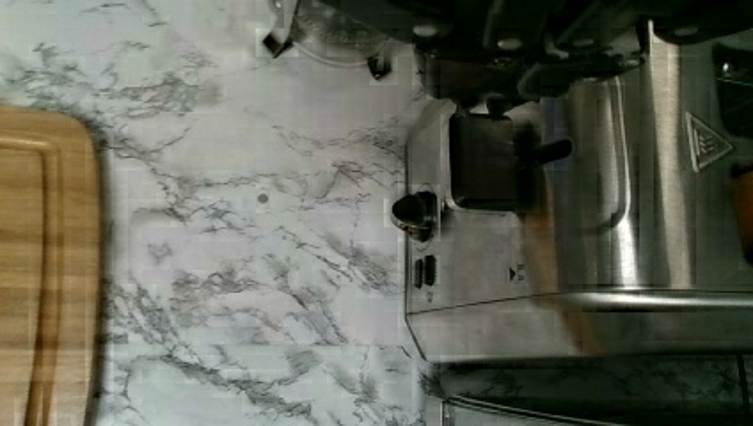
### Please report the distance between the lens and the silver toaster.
7.7 inches

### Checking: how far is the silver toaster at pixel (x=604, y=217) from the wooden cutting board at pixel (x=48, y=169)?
10.6 inches

